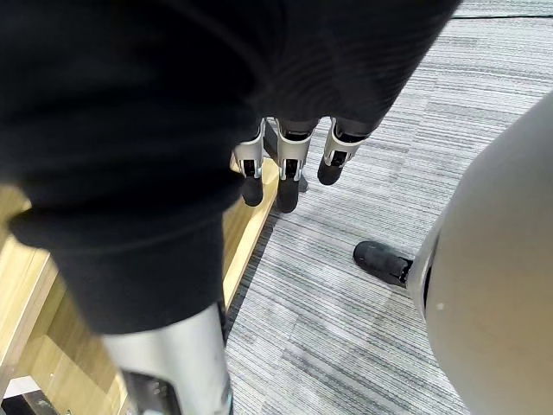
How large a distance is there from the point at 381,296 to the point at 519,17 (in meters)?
0.658

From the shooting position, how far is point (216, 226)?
6.2cm

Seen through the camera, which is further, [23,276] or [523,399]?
[23,276]

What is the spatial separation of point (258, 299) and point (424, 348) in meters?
0.342

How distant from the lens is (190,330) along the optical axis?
59mm

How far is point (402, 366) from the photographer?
1.570ft

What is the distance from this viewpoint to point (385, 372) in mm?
486

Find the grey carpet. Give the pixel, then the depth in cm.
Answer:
(346, 328), 52.6 cm

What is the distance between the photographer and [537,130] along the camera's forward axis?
0.366 ft

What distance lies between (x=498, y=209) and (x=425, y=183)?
1.504ft

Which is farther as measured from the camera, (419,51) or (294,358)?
(294,358)

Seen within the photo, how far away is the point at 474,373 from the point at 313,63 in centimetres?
17.7

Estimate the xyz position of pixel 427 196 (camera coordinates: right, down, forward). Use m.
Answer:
(0.318, -0.045, 0.520)

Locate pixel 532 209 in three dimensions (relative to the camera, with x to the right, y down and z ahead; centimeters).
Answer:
(11.1, -0.4, 10.7)

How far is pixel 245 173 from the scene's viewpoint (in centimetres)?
13.8

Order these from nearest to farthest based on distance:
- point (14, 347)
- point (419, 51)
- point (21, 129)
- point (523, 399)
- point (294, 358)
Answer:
point (21, 129) → point (419, 51) → point (523, 399) → point (14, 347) → point (294, 358)

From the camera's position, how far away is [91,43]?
37 mm

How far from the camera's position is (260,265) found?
0.634 meters
